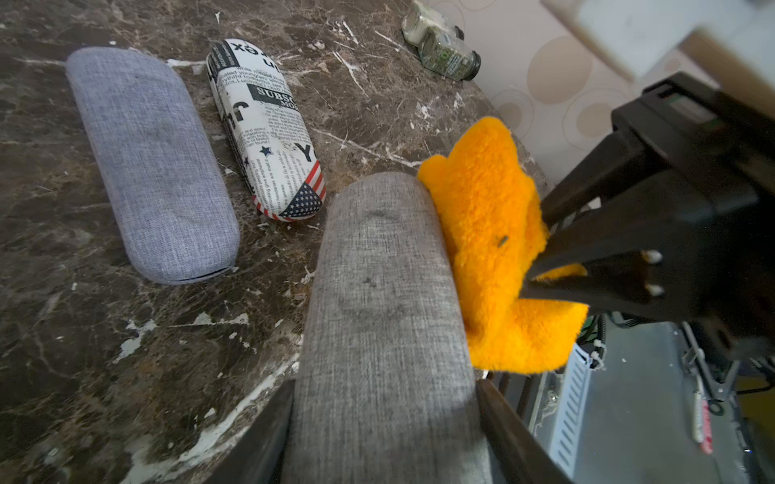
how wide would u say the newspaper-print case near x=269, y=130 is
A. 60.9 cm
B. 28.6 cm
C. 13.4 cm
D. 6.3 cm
D.
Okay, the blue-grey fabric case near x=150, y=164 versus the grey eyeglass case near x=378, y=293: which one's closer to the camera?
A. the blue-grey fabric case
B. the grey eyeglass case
B.
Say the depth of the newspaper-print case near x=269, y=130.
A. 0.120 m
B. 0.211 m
B.
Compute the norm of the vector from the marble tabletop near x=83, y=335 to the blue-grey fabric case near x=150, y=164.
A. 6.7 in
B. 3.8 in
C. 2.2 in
B.
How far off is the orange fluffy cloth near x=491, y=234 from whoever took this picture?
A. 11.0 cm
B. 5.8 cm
A.
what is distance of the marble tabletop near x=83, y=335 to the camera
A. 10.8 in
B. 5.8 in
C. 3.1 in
B.
